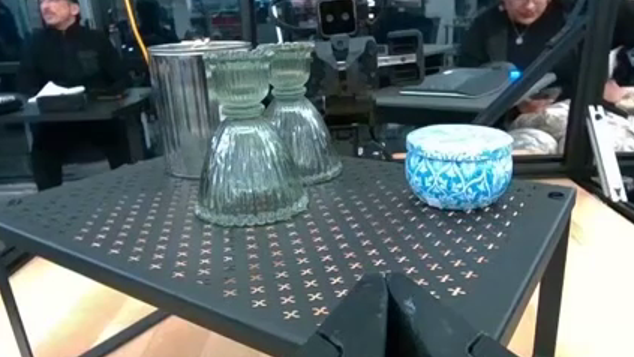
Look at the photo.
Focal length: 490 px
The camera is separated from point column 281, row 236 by 244 millimeters.
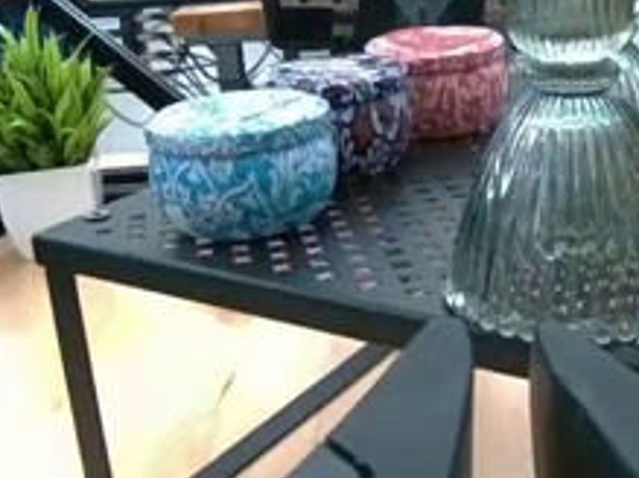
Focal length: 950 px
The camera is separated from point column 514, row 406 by 460 millimeters.
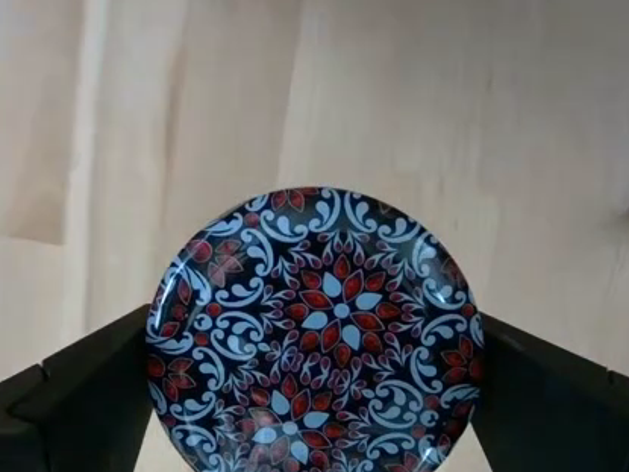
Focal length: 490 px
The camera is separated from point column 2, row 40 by 205 millimeters.
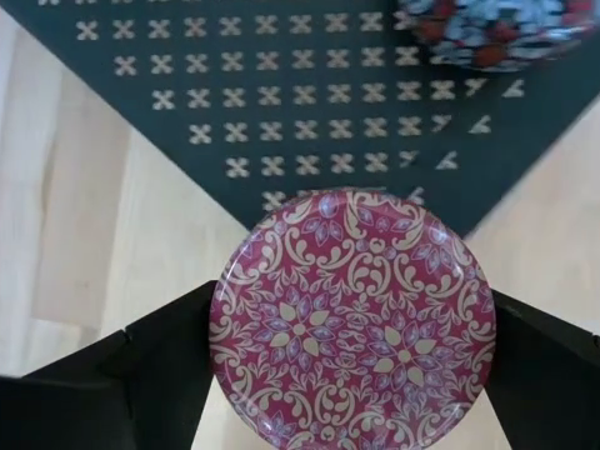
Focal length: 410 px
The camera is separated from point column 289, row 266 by 82 millimeters.
